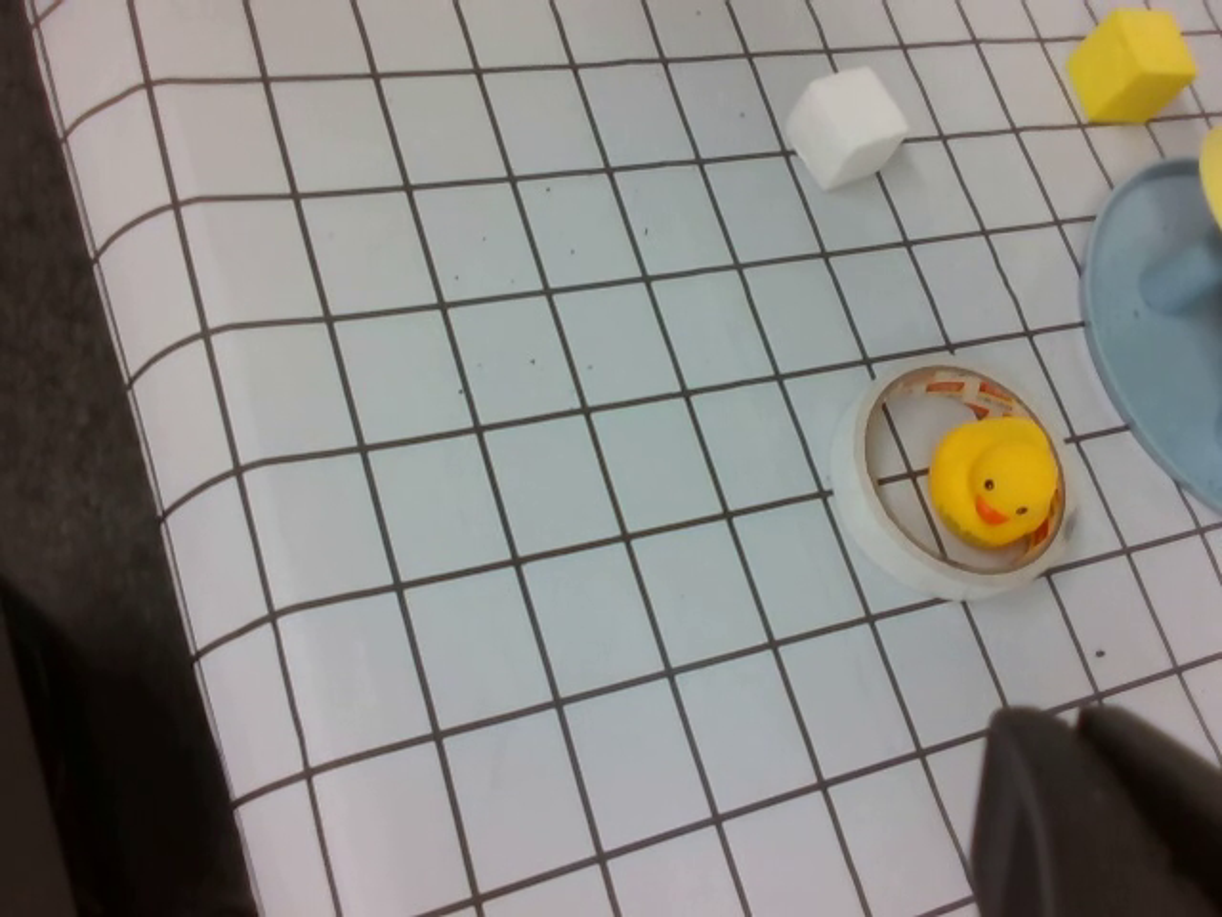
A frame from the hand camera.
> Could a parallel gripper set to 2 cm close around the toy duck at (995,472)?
no
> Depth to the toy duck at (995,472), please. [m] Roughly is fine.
0.38
